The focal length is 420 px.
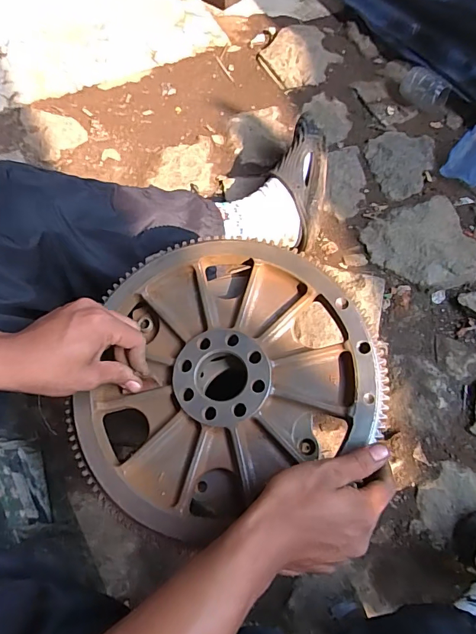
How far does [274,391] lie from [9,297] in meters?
0.294

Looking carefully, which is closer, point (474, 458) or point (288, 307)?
point (288, 307)

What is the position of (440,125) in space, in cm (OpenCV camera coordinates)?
(43.4, -41.2, 89.4)

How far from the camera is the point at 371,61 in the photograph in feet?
3.231

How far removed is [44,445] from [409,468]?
0.551m

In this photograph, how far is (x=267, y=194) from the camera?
2.412ft

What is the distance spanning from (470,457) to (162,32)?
1174mm

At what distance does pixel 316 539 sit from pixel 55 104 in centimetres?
103.5

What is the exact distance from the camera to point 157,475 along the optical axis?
39.9cm

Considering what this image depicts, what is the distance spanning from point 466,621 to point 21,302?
57.2 centimetres

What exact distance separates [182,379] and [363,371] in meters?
0.179

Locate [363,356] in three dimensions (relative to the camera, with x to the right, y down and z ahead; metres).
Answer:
(0.122, 0.038, 0.407)

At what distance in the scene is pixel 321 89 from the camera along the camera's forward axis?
3.126 feet

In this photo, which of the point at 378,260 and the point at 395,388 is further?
the point at 378,260

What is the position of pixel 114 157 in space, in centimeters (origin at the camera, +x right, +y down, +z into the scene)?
(-26.1, -33.9, 88.2)

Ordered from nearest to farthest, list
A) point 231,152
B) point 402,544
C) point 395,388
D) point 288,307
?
1. point 288,307
2. point 402,544
3. point 395,388
4. point 231,152

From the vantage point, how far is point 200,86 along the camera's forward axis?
990 mm

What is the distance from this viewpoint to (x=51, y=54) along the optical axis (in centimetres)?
103.6

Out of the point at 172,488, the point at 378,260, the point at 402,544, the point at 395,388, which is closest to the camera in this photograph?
the point at 172,488

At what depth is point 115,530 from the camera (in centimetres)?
60.1

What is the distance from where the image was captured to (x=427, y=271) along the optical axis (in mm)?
750

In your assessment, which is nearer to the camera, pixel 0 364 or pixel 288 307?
pixel 0 364

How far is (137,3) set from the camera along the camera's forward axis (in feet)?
3.747
